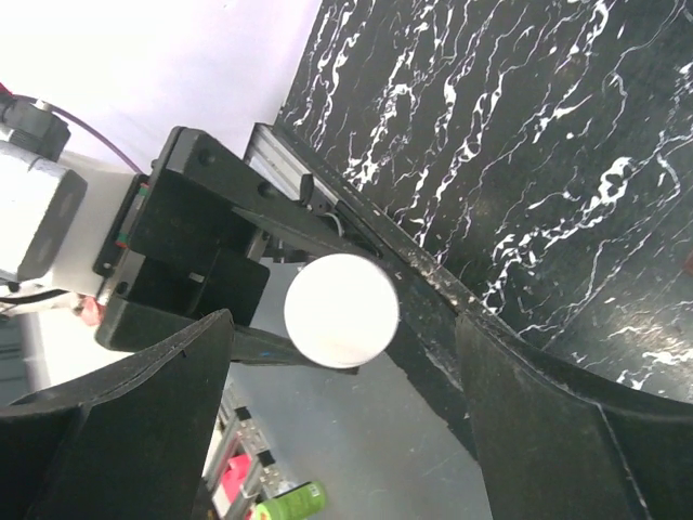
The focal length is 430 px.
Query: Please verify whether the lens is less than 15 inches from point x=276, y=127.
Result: no
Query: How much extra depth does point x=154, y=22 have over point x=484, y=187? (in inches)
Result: about 5 inches
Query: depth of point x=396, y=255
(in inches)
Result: about 23 inches
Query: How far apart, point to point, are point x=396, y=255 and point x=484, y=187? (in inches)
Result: about 6 inches
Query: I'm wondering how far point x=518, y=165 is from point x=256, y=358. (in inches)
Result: about 15 inches
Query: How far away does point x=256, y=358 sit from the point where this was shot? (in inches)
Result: about 8 inches
